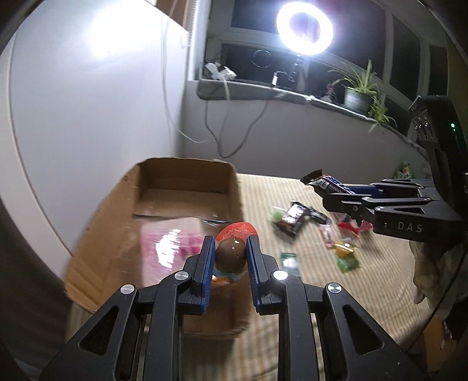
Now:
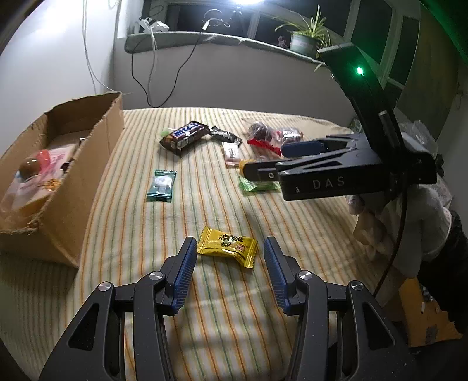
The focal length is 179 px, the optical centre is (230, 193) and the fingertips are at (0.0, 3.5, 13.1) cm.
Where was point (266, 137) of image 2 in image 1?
[350, 220]
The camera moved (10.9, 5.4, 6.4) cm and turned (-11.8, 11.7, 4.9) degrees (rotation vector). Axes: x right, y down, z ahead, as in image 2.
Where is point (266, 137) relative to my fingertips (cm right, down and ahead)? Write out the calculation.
Match in image 1: (350, 220)
Lens distortion: too large to triangulate
Depth: about 25.0 cm
Right of the camera: about 5.3 cm
Down from the camera: about -8.3 cm
Offset = (right, down, depth) - fingertips = (5.3, -8.3, 25.0) - (0.0, 3.5, 13.1) = (5.3, -11.8, 11.9) cm
Between the fingers? no
